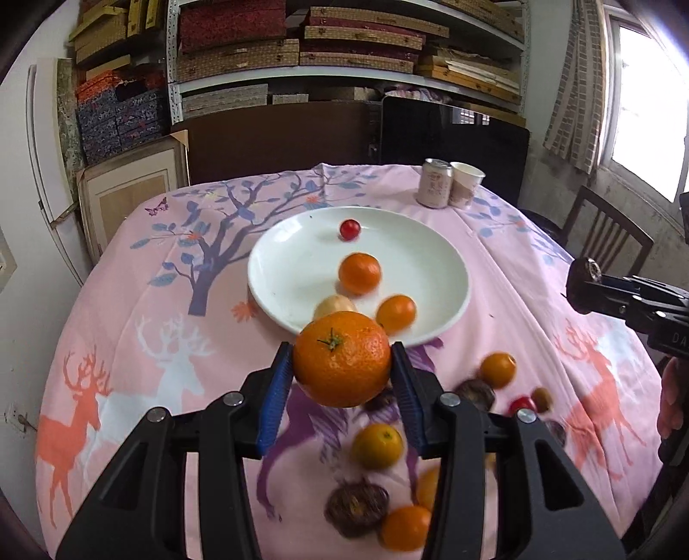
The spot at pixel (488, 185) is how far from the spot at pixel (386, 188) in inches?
43.1
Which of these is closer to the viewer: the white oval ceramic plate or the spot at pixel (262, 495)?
spot at pixel (262, 495)
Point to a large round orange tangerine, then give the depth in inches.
(342, 360), 3.9 in
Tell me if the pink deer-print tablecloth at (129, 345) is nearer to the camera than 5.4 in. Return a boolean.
false
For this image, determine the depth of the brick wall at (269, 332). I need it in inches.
brick wall not visible
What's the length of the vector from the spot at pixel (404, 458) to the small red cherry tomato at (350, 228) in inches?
11.5
